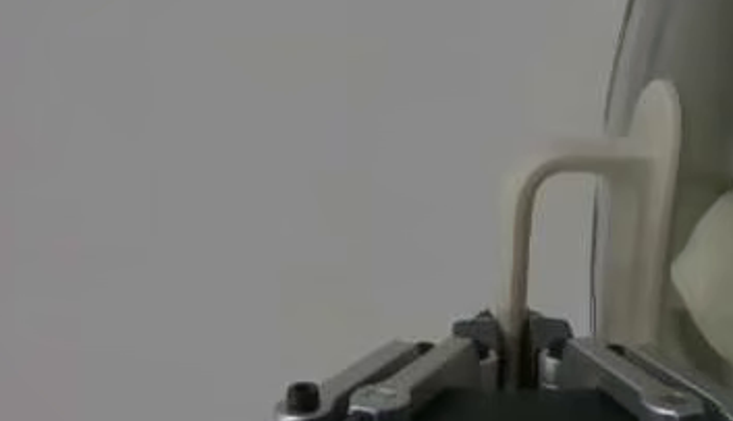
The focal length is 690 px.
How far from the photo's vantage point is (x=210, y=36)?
1.600ft

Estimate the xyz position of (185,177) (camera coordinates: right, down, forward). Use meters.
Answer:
(-0.125, -0.025, 0.512)

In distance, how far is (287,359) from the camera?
53.9cm

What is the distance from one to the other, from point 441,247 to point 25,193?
0.296 m

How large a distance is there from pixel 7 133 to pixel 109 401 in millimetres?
208

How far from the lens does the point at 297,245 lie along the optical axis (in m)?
0.517

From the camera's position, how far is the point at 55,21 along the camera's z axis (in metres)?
0.497

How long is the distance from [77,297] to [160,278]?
0.061 meters

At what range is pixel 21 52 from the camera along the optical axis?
0.504 meters

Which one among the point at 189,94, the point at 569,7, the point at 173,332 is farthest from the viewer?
the point at 173,332

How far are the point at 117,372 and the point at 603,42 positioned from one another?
1.413 ft

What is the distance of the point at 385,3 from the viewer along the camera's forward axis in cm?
47.0

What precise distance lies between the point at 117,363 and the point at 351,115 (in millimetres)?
255

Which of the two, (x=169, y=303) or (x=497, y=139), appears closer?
(x=497, y=139)

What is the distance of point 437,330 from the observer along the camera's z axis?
1.721 ft

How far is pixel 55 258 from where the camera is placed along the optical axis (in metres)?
0.535

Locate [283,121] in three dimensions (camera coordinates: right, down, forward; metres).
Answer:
(-0.057, -0.064, 0.496)

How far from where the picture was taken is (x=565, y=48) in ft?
1.521

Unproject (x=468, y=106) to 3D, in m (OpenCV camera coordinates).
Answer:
(0.073, -0.074, 0.480)

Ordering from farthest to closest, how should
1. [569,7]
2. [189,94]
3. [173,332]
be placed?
[173,332] → [189,94] → [569,7]

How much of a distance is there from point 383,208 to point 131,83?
194mm

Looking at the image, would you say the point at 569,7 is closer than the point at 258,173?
Yes

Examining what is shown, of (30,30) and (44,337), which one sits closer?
(30,30)
